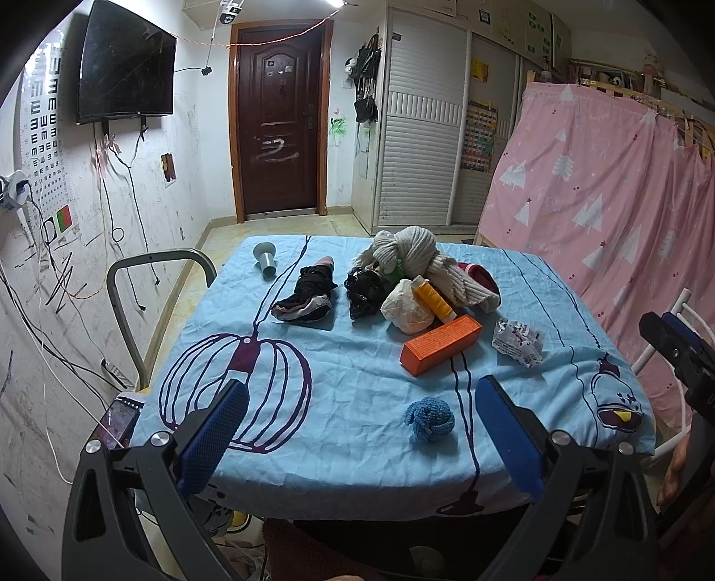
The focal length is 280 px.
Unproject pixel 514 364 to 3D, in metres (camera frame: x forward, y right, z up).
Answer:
(0.248, 0.161, -0.061)

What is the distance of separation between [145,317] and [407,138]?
6.900 ft

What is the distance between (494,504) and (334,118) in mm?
2701

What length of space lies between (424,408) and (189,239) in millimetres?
2175

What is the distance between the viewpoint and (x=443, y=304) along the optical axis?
0.27m

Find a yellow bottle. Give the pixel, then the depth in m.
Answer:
(435, 299), 0.269 m

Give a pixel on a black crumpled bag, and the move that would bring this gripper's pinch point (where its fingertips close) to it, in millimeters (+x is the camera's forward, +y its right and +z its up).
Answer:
(365, 291), offset (159, 7, 49)

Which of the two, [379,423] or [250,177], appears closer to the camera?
[379,423]

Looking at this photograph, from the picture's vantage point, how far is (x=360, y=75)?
1.50 metres

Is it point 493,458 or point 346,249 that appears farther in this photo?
point 346,249

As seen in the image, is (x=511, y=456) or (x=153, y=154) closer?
(x=511, y=456)

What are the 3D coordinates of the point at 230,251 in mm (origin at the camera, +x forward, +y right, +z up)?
(1995, -1023, 425)

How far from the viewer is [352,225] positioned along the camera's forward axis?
2.48 m

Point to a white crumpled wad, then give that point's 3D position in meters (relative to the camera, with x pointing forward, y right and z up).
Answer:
(408, 309), at (0.266, 0.048, -0.004)

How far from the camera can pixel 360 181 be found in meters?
2.28

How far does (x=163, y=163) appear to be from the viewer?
120.1 centimetres

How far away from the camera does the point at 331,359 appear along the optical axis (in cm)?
24.8

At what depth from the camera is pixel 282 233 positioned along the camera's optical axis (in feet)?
7.46

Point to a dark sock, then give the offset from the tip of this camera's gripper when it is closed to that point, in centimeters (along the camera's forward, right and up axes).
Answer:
[306, 297], offset (14.7, -5.3, 4.2)

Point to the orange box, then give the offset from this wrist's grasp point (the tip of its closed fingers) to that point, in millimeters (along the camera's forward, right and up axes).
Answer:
[441, 344], offset (106, 74, -1)

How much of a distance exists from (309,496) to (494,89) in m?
2.85

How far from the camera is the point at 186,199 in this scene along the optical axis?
1690mm
